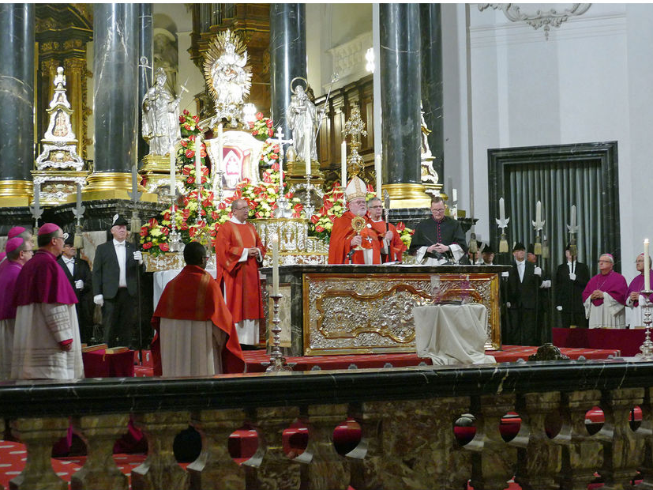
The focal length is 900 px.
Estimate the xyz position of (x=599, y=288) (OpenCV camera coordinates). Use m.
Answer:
(3.74, 0.59, 12.31)

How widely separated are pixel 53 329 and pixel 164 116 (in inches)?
342

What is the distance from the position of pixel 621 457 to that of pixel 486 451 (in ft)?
2.14

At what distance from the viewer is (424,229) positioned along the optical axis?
10.2 m

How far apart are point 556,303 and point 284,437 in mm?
10233

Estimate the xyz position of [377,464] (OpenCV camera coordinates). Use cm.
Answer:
(20, 85, 348)

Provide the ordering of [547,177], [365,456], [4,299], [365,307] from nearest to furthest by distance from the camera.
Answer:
[365,456] → [4,299] → [365,307] → [547,177]

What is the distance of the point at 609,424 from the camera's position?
12.9 ft

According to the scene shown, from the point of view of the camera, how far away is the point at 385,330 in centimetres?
887

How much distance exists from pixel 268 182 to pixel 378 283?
478 centimetres

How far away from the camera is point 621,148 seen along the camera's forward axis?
15.1 meters

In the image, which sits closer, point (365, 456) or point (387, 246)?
point (365, 456)

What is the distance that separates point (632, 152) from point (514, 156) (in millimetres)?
1941

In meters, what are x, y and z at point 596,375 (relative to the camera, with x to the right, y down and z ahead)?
(1.16, 0.56, 3.85)

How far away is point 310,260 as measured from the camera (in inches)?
473

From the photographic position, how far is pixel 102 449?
3.17 m

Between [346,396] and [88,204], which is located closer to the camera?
[346,396]

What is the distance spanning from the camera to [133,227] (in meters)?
9.50

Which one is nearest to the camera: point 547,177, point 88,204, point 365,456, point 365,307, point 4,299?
point 365,456

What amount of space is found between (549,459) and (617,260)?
11920 mm

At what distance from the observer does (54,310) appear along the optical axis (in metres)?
5.92

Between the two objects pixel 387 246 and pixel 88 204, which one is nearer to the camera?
pixel 387 246

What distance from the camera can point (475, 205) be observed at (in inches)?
618
